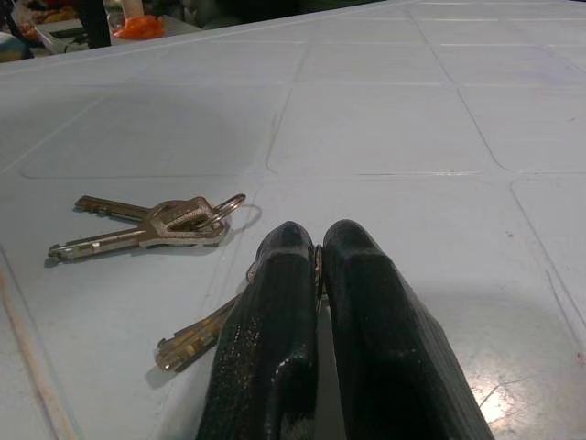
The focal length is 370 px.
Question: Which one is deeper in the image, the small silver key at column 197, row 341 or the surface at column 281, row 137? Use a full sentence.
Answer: Depth comparison of the surface at column 281, row 137 and the small silver key at column 197, row 341: the farther is the surface at column 281, row 137.

